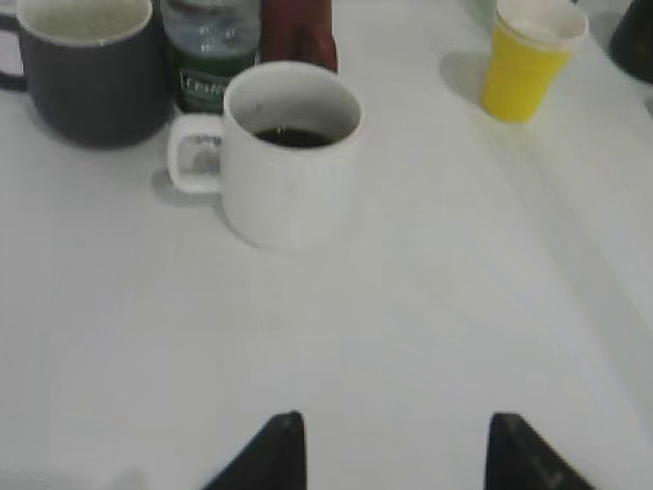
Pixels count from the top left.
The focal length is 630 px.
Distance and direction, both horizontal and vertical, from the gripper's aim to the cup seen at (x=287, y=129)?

left 6.6 centimetres; up 2.0 centimetres

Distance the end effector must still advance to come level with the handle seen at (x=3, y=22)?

roughly 33.0 centimetres

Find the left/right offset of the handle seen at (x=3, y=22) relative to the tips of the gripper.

left 24.0 centimetres

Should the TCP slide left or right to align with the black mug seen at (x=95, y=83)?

left

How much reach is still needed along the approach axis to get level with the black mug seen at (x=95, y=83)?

roughly 31.0 centimetres

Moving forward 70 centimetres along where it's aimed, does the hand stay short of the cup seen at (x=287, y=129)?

no

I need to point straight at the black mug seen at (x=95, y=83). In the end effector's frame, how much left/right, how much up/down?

left 18.0 centimetres; up 4.9 centimetres

